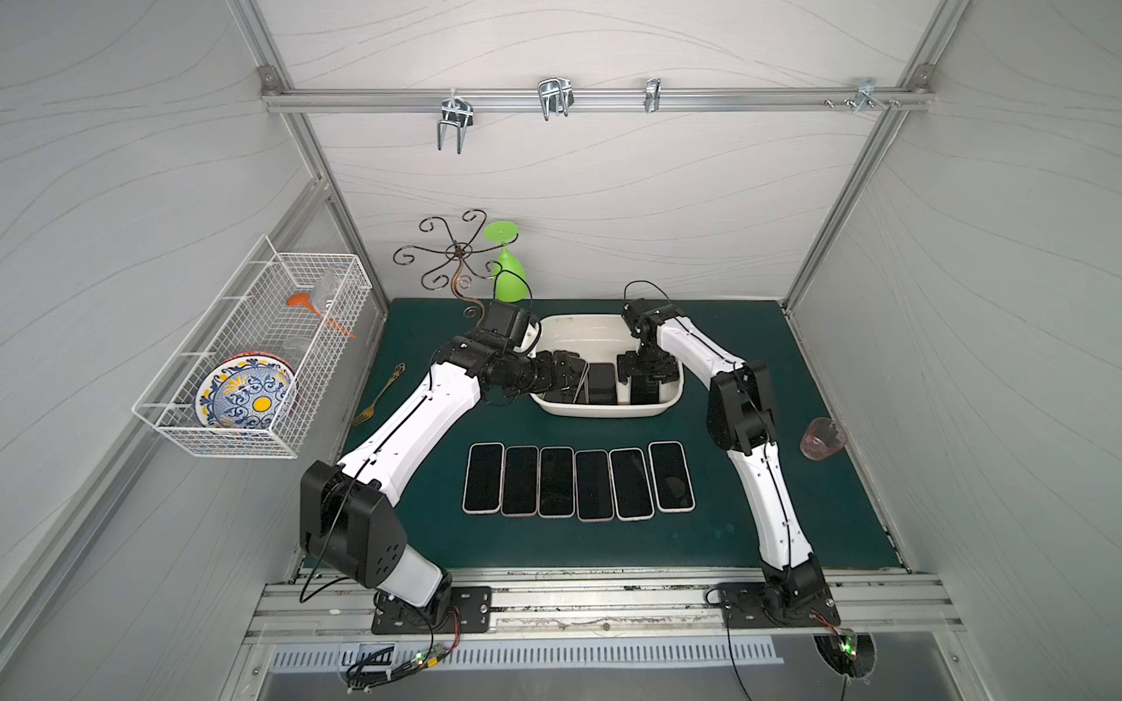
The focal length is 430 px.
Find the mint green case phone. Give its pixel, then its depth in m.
(556, 483), 0.890 m
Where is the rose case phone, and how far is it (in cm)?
(521, 465), 92.0 cm
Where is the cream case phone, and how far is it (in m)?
(629, 473), 0.904 m
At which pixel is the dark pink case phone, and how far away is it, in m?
(669, 462), 0.934 m
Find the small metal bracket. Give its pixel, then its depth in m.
(651, 103), 0.796 m
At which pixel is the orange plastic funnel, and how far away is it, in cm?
(300, 299), 78.8 cm
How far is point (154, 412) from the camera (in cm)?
55.4
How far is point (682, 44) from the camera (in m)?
0.770
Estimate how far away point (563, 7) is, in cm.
73.8
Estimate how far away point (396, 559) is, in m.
0.477
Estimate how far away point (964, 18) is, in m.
0.727
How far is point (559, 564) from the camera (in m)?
0.796
